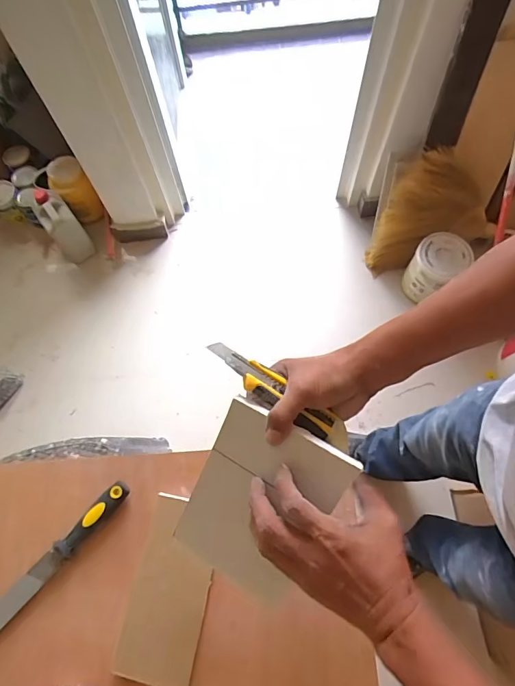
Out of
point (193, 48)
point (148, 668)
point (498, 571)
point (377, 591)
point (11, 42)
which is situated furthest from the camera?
point (193, 48)

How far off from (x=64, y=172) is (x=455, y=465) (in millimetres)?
1581

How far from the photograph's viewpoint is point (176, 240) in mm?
1745

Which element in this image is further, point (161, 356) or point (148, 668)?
point (161, 356)

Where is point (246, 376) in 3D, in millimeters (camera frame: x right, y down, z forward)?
(-11, 34, 417)

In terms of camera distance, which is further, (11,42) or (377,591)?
(11,42)

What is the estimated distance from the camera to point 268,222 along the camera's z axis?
1771 mm

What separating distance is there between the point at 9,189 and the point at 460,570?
77.01 inches

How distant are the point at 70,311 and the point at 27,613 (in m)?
1.274

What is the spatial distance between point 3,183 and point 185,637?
5.919 ft

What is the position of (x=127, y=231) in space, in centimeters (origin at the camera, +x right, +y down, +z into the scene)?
(-51.3, -44.0, 163.0)

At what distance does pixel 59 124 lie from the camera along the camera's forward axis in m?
1.191

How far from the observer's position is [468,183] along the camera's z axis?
1308 millimetres

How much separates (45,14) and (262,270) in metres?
1.107

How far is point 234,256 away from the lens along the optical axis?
72.71 inches

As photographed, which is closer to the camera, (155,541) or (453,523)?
(155,541)

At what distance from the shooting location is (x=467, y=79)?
3.348ft

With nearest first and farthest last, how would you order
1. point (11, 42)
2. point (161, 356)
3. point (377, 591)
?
1. point (377, 591)
2. point (11, 42)
3. point (161, 356)

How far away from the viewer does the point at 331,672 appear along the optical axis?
1.680 feet

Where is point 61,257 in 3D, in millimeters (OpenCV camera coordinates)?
(-799, -347, 1678)

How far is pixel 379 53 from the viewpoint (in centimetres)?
120.7

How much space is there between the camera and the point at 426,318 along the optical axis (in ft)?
1.299

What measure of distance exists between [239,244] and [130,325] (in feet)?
1.952
